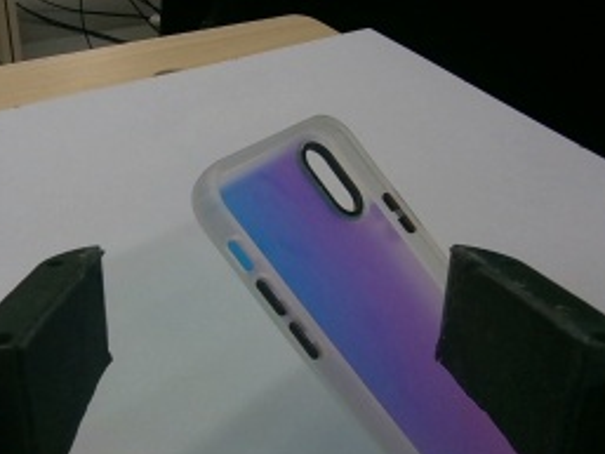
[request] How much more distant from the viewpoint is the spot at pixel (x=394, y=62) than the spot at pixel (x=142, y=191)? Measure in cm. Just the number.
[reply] 22.6
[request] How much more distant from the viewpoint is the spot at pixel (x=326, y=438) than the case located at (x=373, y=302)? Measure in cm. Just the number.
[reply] 6.8
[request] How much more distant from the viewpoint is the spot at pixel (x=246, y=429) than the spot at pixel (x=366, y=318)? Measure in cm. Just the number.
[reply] 6.5
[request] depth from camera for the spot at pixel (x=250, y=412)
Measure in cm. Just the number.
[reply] 21.9
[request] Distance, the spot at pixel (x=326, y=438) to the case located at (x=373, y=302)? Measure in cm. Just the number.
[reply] 9.8
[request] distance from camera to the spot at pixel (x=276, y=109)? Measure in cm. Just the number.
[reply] 41.3
